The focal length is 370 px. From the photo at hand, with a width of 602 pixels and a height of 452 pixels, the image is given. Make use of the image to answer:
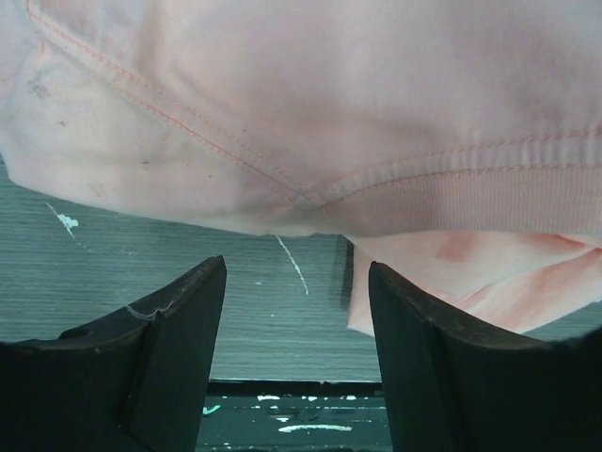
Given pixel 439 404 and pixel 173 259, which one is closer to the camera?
pixel 439 404

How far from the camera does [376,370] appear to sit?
245mm

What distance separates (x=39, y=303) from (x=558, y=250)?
28.6 cm

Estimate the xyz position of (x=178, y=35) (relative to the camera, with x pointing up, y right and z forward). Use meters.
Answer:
(0.072, -0.046, 0.137)

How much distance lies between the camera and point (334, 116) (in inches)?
5.26

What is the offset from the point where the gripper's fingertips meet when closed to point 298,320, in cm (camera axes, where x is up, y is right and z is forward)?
(-4.1, 0.1, 8.2)

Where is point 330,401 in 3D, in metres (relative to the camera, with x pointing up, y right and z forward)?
(-0.118, 0.020, 0.248)

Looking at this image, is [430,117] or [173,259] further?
[173,259]

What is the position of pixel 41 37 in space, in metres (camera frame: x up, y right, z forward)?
(0.070, -0.095, 0.133)

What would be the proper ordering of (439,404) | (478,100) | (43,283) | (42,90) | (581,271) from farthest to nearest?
(43,283) > (581,271) > (42,90) > (478,100) > (439,404)

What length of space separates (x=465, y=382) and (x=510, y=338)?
0.061 ft

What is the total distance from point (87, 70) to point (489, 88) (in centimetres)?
14.3

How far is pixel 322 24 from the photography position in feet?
0.442

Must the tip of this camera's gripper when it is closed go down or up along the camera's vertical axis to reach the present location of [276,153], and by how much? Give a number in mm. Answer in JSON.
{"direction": "up", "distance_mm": 45}

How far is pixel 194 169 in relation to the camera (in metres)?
0.147

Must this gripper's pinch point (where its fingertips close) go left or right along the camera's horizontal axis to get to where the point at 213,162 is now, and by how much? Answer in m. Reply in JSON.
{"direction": "left", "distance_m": 0.032}

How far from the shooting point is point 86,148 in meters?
0.149

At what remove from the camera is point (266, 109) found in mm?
140

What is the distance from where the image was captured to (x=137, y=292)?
0.720 ft

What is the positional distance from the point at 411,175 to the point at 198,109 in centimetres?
8.3

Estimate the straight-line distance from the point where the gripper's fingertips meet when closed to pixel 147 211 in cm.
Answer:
7.0

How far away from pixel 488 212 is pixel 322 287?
126 millimetres

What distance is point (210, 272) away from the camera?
127 millimetres

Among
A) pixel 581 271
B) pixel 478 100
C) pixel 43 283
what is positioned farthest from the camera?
pixel 43 283

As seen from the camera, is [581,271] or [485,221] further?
[581,271]

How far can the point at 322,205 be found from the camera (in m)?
0.138

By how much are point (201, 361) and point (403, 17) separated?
0.444 feet
